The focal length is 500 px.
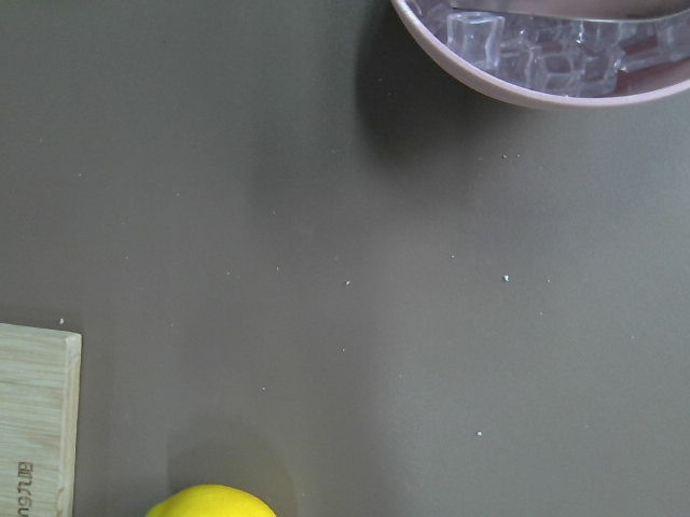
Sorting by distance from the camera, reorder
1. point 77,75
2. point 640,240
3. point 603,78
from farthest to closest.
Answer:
point 77,75 → point 640,240 → point 603,78

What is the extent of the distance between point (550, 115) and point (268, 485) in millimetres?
298

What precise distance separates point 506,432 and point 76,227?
1.021 ft

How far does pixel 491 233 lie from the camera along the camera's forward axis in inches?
12.33

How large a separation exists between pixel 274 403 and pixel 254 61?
222mm

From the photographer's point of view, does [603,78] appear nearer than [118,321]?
Yes

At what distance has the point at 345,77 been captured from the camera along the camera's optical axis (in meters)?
0.316

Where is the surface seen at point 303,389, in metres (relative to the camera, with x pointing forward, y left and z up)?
(0.325, 0.028, -0.086)

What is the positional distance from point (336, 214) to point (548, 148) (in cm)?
13.8

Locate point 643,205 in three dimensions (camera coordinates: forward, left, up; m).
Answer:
(0.306, -0.182, 0.032)

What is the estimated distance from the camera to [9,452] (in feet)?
1.066

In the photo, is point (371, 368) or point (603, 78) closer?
point (603, 78)

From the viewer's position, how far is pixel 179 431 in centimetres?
33.2

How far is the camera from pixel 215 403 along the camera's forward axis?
1.081ft

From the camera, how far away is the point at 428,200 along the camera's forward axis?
0.315 meters

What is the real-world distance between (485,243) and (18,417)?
0.322 meters

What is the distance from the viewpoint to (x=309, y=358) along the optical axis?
1.063ft

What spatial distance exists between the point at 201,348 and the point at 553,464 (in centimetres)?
23.8

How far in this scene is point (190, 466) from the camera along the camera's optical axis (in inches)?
13.07

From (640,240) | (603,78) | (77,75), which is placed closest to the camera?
(603,78)

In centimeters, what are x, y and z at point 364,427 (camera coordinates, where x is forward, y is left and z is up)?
(32.3, -1.2, -11.0)

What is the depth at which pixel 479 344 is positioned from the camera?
316mm
